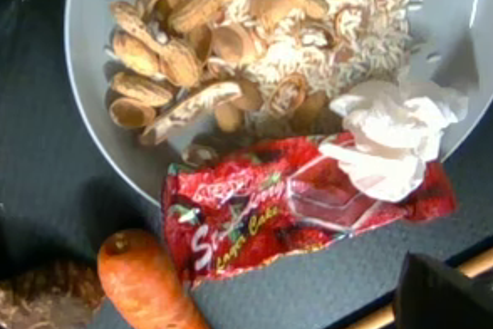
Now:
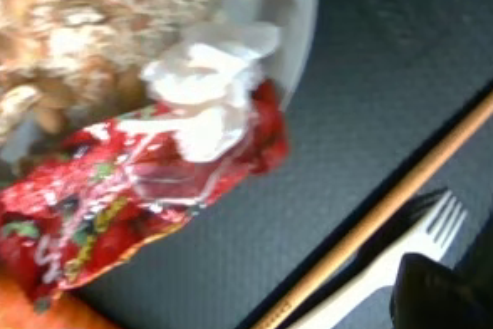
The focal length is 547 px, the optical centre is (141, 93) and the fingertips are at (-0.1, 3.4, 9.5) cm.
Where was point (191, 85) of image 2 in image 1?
[399, 131]
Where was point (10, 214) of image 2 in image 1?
[181, 196]
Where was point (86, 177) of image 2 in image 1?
[261, 182]
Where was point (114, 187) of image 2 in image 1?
[273, 196]
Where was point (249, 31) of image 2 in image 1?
[451, 96]
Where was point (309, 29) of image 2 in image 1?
[486, 107]
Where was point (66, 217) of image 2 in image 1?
[234, 214]
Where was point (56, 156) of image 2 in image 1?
[249, 157]
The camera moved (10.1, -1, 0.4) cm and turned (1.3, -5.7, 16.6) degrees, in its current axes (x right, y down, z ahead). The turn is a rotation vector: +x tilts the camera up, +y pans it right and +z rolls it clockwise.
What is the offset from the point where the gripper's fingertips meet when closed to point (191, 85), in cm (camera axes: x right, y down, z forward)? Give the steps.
In image 1: (399, 131)
Lens distortion: small
Corrected for the turn = (399, 131) rotated by (-1.3, 5.7, -16.6) degrees = (470, 58)
Disparity in x = 470 - 191 = 279 px
Pixels from centre = 470 - 141 = 329 px
Depth = (focal length * move right - pixels from centre * move ahead) / disparity = (547 * 10.1 - 329 * 0.4) / 279 = (5524.7 - 131.6) / 279 = 5393.1 / 279 = 19.3 cm
Right of the camera = (x - centre x) * depth / focal length = (191 - 141) * 19.3 / 547 = 1.8 cm
Down from the camera = (y - centre y) * depth / focal length = (85 - 93) * 19.3 / 547 = -0.3 cm
From the fingertips = (right, down, depth) - fingertips = (1.8, -0.3, 19.3) - (-0.1, 3.4, 9.5) = (1.9, -3.7, 9.8) cm
Would the fingertips close on that exact spot? no
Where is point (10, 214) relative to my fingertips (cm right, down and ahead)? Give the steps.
In image 1: (181, 196)
Lens distortion: small
Corrected for the turn = (181, 196) rotated by (-1.3, 5.7, -16.6) degrees = (266, 186)
Disparity in x = 266 - 10 = 256 px
Pixels from centre = 266 - 141 = 125 px
Depth = (focal length * move right - pixels from centre * move ahead) / disparity = (547 * 10.1 - 125 * 0.4) / 256 = (5524.7 - 50) / 256 = 5474.7 / 256 = 21.4 cm
Right of the camera = (x - centre x) * depth / focal length = (10 - 141) * 21.4 / 547 = -5.1 cm
Down from the camera = (y - centre y) * depth / focal length = (214 - 93) * 21.4 / 547 = 4.7 cm
From the fingertips = (right, down, depth) - fingertips = (-5.1, 4.7, 21.4) - (-0.1, 3.4, 9.5) = (-5.0, 1.3, 11.9) cm
Would the fingertips close on that exact spot? no
